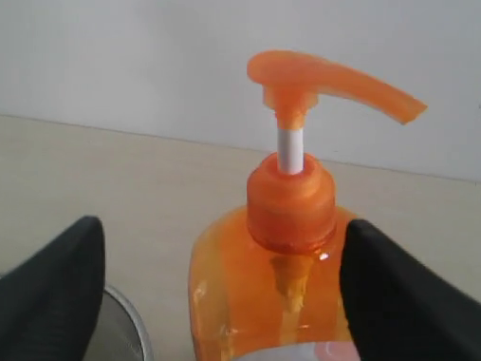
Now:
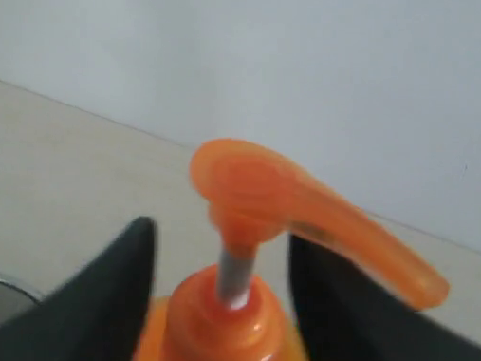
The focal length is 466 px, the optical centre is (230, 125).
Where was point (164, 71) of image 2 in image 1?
[179, 79]
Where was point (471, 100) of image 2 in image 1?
[467, 40]
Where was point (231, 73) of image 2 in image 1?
[240, 67]
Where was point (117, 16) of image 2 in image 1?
[127, 38]
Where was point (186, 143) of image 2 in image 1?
[213, 142]
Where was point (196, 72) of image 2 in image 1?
[208, 73]
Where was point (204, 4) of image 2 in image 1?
[202, 8]
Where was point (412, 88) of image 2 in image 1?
[409, 42]
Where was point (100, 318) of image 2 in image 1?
on the gripper
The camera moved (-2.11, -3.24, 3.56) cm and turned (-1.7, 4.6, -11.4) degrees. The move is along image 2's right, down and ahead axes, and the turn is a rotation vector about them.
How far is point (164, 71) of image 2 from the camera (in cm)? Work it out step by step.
Match in image 1: (179, 79)
Lens distortion: small
Without the rotation = (179, 79) rotated by (1.7, -4.6, 11.4) degrees = (152, 51)
Parallax in y = 51 − 71 = -20 px
Pixels from centre = 51 − 125 = -74 px
Depth = (focal length × move down − pixels from centre × move ahead) / parallax = (466 × (-3.24) − (-74) × 3.56) / (-20) = (-1509.84 − (-263.44)) / (-20) = -1246.4 / (-20) = 62.3 cm
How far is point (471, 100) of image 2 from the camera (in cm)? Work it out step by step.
Match in image 1: (467, 40)
Lens distortion: small
Without the rotation = (467, 40) rotated by (1.7, -4.6, 11.4) degrees = (436, 73)
Parallax in x = 436 − 471 = -35 px
Pixels from centre = 436 − 230 = 206 px
Depth = (focal length × move right − pixels from centre × move ahead) / parallax = (466 × (-2.11) − 206 × 3.56) / (-35) = (-983.26 − 733.36) / (-35) = -1716.62 / (-35) = 49.0 cm
